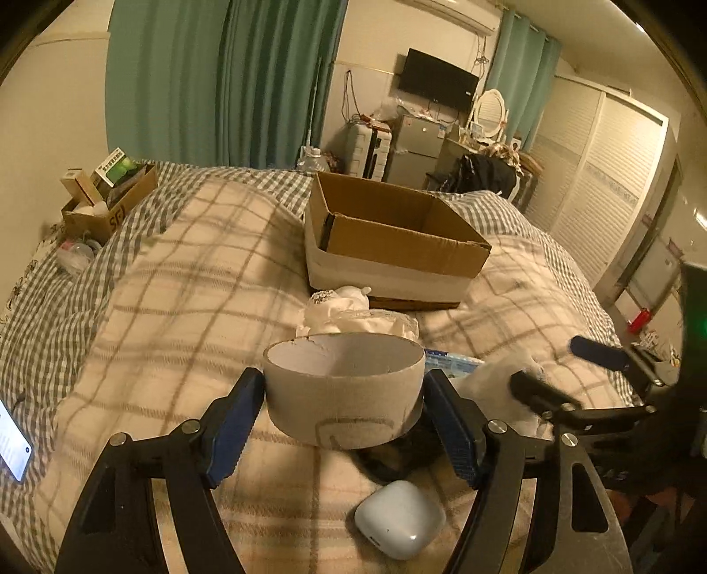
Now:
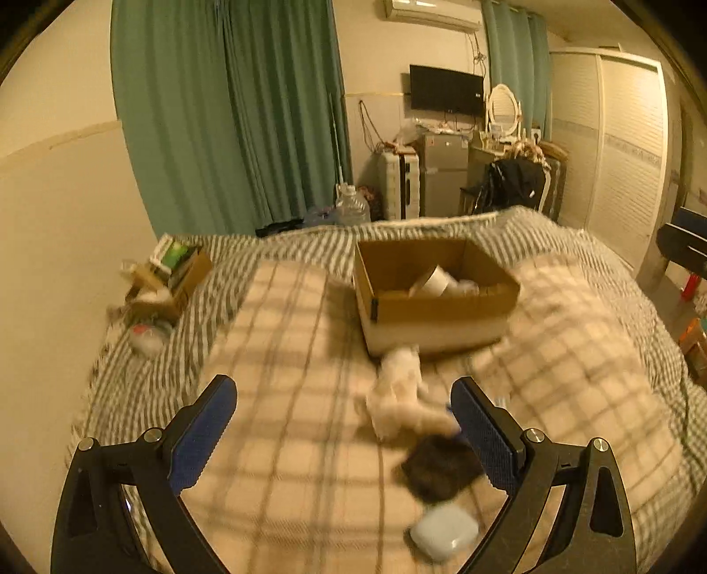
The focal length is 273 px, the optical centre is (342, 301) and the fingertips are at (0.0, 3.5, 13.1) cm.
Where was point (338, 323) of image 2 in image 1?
[279, 251]
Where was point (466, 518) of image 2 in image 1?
[426, 505]
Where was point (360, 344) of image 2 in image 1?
[301, 278]
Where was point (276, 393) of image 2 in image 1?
[193, 312]
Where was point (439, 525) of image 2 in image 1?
[393, 511]
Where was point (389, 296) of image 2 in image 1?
[346, 217]
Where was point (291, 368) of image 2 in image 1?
[216, 287]
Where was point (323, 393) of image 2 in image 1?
[249, 318]
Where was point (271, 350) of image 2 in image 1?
[198, 265]
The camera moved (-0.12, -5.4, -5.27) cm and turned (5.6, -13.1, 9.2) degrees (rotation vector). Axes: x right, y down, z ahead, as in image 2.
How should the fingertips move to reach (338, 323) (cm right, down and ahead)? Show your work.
Same point in image 1: (279, 251)
Lens distortion: small
Without the rotation = (279, 251) rotated by (-5.6, 13.1, -9.2) degrees = (338, 285)
Disparity in y = 285 - 323 = -38 px
Pixels from centre = 285 - 301 = -16 px
Depth = (focal length · move down - pixels from centre · move ahead) / disparity = (273 · (-5.4) - (-16) · (-5.27)) / (-38) = (-1474.2 - 84.32) / (-38) = -1558.52 / (-38) = 41.0 cm
Right of the camera = (x - centre x) · depth / focal length = (338 - 342) · 41.0 / 273 = -0.6 cm
Down from the camera = (y - centre y) · depth / focal length = (323 - 301) · 41.0 / 273 = 3.3 cm
Offset = (right, down, depth) - fingertips = (-0.6, 3.3, 41.0) - (0.0, 3.5, 13.1) = (-0.6, -0.2, 27.9) cm
Is that point where the fingertips would close? no
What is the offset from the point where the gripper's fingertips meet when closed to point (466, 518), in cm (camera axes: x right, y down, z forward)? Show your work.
Same point in image 1: (426, 505)
Lens distortion: too large to triangulate
Estimated depth ≈ 15.3 cm
Right of the camera ≈ 10.2 cm
Down from the camera ≈ 17.8 cm
Offset = (right, down, depth) - fingertips = (10.2, 17.8, 15.3) - (0.0, 3.5, 13.1) = (10.2, 14.3, 2.2) cm
Is that point where the fingertips would close? no
